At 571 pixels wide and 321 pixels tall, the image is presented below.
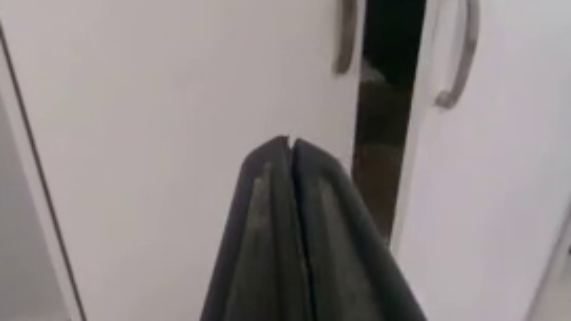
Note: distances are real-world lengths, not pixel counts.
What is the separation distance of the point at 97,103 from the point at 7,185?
0.402m

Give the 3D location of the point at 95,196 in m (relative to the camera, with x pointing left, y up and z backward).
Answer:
(0.146, -0.028, -0.514)

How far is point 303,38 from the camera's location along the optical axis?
480 mm

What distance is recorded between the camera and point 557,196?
2.253 feet

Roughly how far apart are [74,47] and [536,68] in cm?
35.2

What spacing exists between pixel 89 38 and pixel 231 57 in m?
0.097

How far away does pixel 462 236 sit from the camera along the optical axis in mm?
649

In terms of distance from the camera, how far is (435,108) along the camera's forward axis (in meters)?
0.526

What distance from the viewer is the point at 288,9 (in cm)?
46.3

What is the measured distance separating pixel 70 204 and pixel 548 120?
1.324 ft

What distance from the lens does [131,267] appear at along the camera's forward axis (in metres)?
0.568

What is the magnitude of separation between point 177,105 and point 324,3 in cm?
12.3

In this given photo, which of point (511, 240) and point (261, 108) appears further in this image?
point (511, 240)

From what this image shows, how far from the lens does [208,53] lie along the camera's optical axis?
18.36 inches

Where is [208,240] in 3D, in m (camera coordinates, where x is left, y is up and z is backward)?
(0.065, -0.067, -0.570)

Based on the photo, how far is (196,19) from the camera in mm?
449

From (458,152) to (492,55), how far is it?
88mm

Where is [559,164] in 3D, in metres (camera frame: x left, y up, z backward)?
(-0.252, -0.005, -0.655)

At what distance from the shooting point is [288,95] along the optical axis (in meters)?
0.504
